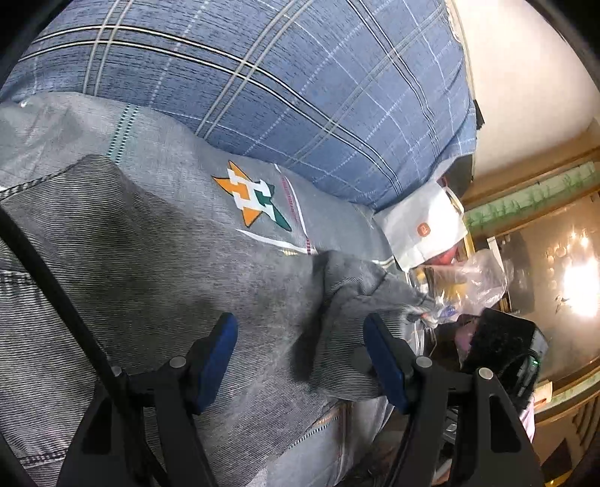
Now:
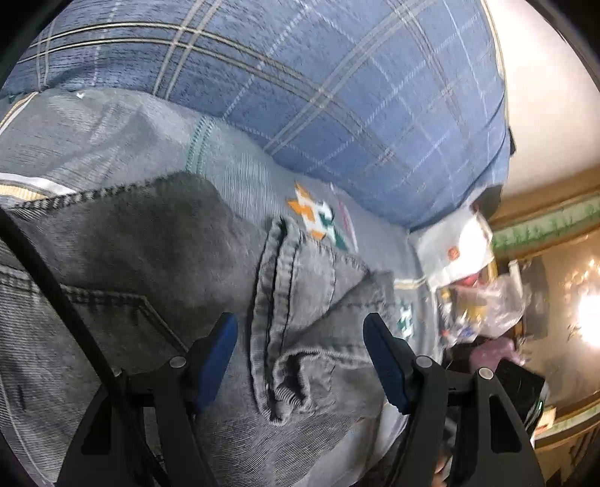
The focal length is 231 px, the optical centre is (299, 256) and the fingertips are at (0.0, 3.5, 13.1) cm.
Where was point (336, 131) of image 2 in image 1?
[268, 103]
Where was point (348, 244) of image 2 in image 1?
[292, 222]
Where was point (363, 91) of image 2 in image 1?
[293, 57]
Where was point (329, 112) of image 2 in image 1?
[256, 83]
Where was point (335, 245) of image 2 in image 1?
[276, 224]
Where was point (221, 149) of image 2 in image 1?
[143, 134]
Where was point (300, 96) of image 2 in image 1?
[222, 70]
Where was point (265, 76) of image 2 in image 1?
[183, 56]
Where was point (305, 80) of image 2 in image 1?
[225, 54]
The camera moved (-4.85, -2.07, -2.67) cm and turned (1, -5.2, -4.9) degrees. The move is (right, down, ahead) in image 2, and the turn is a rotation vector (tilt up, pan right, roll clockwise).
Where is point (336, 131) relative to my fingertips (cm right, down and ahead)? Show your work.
In image 1: (268, 103)
Lens distortion: too large to triangulate
Depth by eye ~ 26.3 cm
Right of the camera ~ 4.8 cm
Down from the camera ~ -16.2 cm
Offset = (right, down, depth) - fingertips = (4.8, -16.2, 26.3) - (0.0, 3.5, 13.1) = (4.8, -19.7, 13.2) cm
If I closed now, would that point be between the fingertips? no
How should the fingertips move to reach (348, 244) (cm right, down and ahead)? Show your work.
In image 1: (292, 222)
Lens distortion: small
Corrected for the turn = (292, 222) rotated by (-1, 5.2, 4.9) degrees = (316, 226)
Shift in x = 316 - 348 = -32 px
Pixels from centre = 316 - 299 = 17 px
Depth = (focal length * move right - pixels from centre * move ahead) / shift = (231 * (-4.85) - 17 * (-2.67)) / (-32) = (-1120.35 - (-45.39)) / (-32) = -1074.96 / (-32) = 33.6 cm
Right of the camera ~ 7.3 cm
Down from the camera ~ -1.7 cm
Offset = (right, down, depth) - fingertips = (7.3, -1.7, 33.6) - (0.0, 3.5, 13.1) = (7.3, -5.2, 20.5) cm
If I closed now, would that point be between the fingertips? no
